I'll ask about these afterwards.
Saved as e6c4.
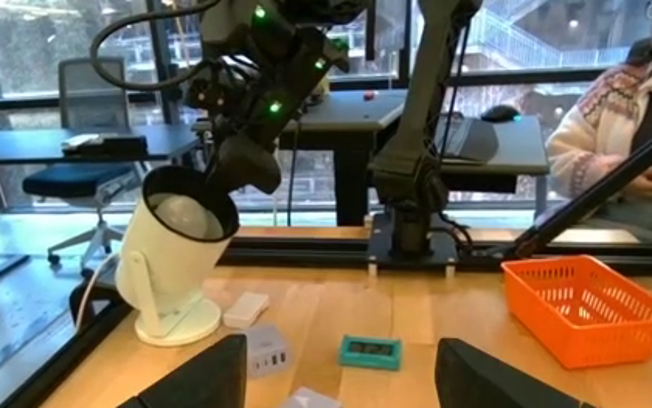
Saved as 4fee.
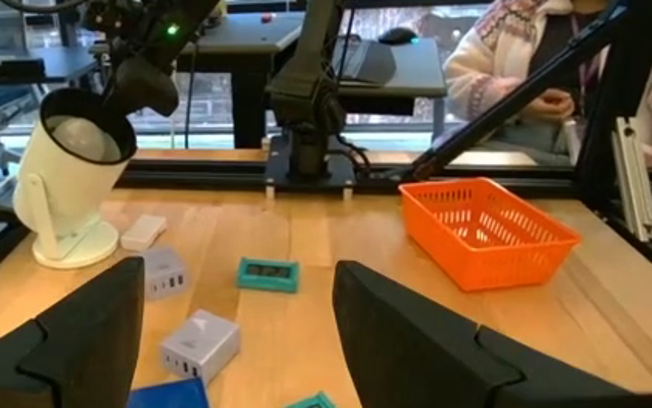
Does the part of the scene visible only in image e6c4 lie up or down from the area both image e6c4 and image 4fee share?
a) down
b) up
b)

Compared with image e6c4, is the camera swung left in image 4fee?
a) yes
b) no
b)

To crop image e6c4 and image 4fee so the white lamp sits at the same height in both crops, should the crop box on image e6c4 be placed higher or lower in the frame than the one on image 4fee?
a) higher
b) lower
b)

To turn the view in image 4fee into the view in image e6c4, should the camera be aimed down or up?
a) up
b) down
a)

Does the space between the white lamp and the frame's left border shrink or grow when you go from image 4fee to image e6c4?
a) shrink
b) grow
b)

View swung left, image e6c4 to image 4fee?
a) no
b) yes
a)

